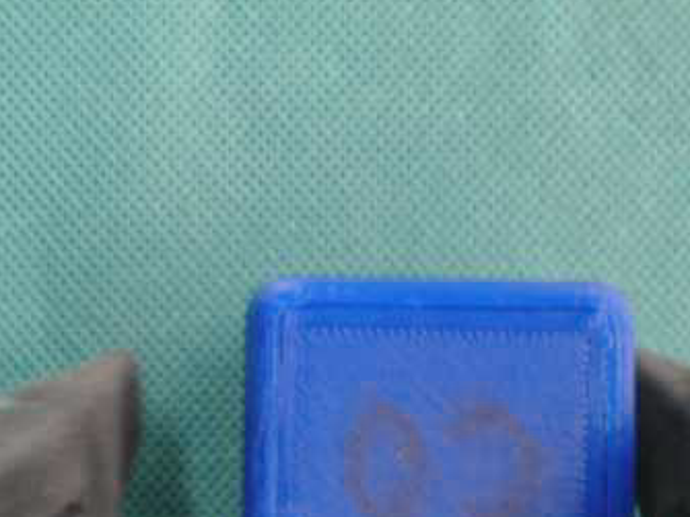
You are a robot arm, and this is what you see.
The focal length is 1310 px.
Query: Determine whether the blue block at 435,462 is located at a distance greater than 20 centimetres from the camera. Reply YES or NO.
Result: NO
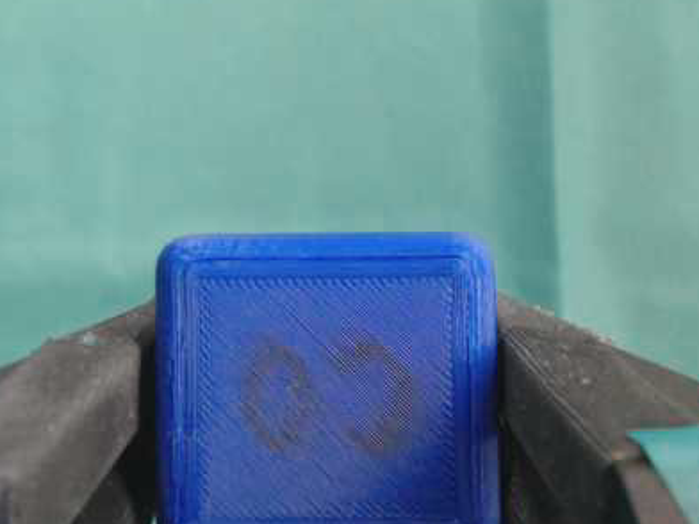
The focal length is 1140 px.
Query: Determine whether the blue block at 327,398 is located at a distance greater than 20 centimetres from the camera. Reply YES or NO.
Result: NO
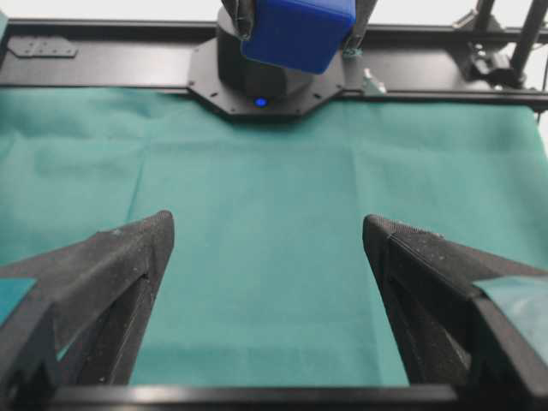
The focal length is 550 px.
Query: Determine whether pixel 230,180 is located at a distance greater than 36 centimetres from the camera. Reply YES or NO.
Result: YES
